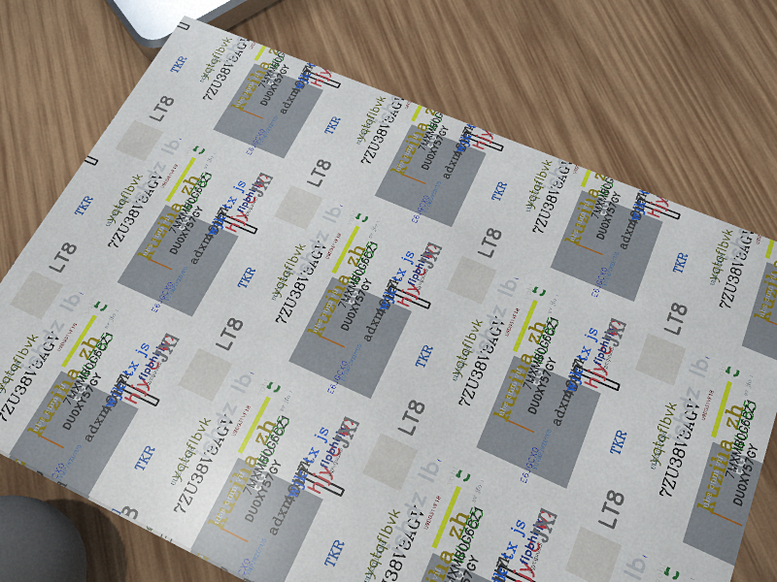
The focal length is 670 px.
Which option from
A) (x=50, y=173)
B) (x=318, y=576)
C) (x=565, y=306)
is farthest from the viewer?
(x=50, y=173)

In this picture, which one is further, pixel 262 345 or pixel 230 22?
pixel 230 22

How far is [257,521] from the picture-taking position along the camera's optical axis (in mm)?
173

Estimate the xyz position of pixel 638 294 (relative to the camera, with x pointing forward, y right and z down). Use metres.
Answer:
(0.192, 0.071, 0.001)

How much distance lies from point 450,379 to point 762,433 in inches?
3.30

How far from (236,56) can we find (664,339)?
0.523 ft

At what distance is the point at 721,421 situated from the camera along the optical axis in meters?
0.180

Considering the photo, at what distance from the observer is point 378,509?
0.570ft

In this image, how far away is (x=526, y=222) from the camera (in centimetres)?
20.0

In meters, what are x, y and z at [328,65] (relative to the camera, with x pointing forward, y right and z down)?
(0.255, -0.023, -0.086)

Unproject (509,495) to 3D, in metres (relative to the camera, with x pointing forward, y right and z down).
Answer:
(0.174, 0.031, 0.053)

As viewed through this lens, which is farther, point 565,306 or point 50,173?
point 50,173

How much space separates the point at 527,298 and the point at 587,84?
104 mm

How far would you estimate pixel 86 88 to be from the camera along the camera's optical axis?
0.830 ft

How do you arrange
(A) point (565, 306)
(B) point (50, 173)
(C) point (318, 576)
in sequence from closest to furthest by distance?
(C) point (318, 576), (A) point (565, 306), (B) point (50, 173)

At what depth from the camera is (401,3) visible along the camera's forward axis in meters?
0.264

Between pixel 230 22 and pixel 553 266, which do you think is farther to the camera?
pixel 230 22

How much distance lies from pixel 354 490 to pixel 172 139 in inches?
4.77

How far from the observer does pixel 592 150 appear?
241mm

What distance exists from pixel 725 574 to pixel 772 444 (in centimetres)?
5.7

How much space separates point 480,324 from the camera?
19.0 centimetres

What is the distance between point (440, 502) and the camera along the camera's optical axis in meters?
0.174
